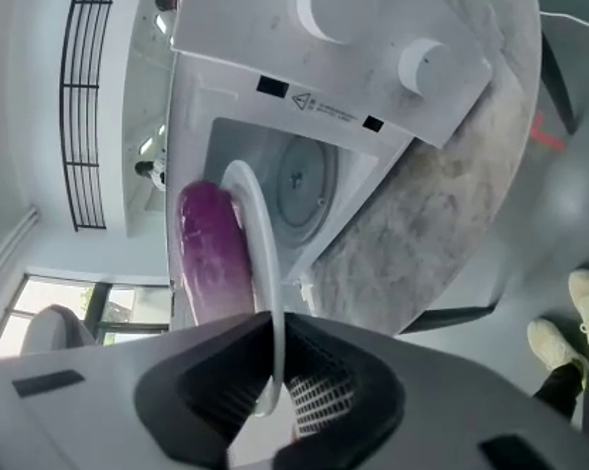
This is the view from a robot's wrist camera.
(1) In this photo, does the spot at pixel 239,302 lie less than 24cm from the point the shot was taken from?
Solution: Yes.
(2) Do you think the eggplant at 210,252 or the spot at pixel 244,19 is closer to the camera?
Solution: The spot at pixel 244,19 is nearer the lens.
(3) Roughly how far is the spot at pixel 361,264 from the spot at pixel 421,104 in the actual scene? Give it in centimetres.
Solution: Around 22.3cm.
